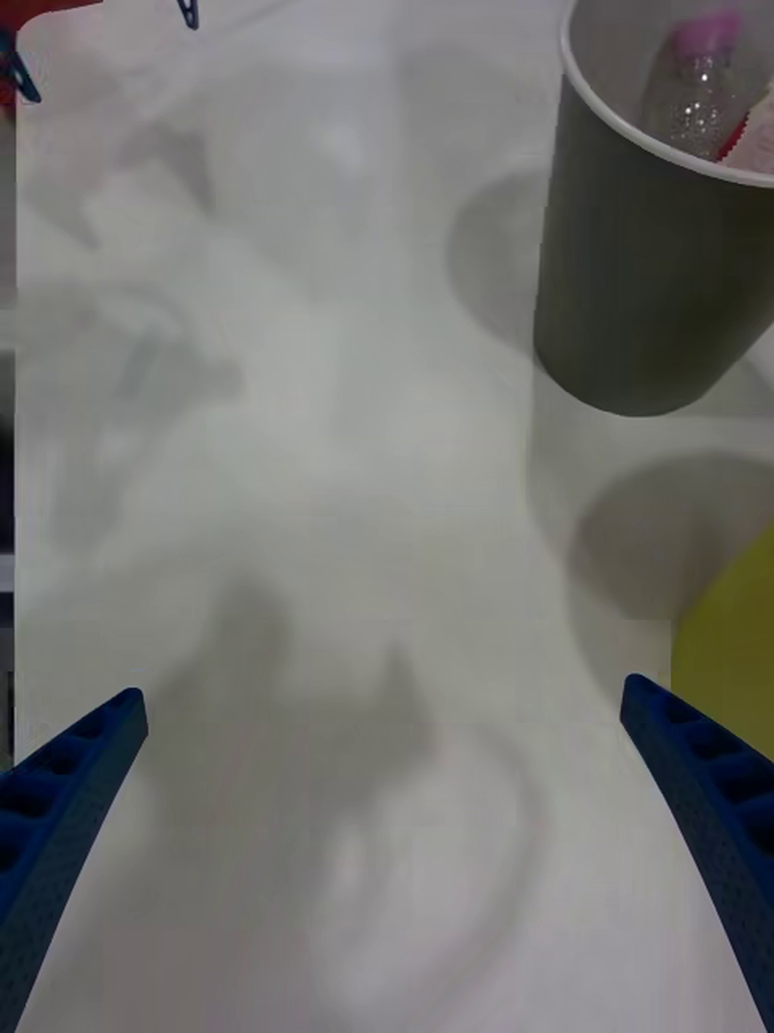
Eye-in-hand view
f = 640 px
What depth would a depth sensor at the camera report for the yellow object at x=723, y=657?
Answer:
Around 34 cm
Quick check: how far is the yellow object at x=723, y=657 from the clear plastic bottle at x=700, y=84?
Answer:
Around 34 cm
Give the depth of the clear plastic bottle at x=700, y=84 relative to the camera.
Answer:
Around 38 cm
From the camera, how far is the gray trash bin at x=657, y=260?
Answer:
Around 34 cm
